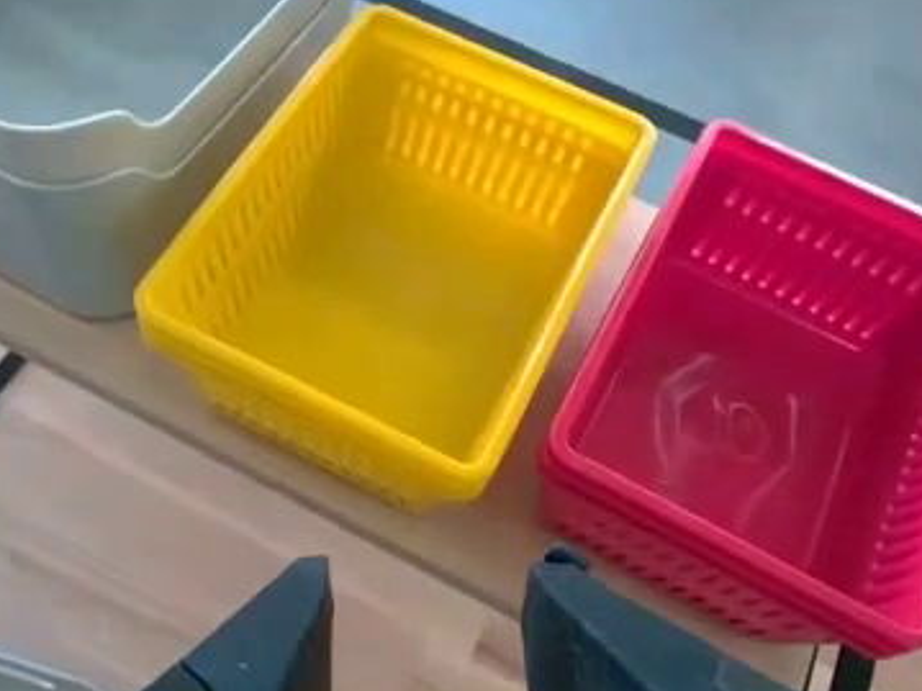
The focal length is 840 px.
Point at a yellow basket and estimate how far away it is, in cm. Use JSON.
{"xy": [358, 291], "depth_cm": 32.0}
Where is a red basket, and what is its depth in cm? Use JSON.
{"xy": [764, 455], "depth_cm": 30.3}
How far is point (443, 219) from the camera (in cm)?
33.7
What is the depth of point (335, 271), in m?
0.323
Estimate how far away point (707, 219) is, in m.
0.313
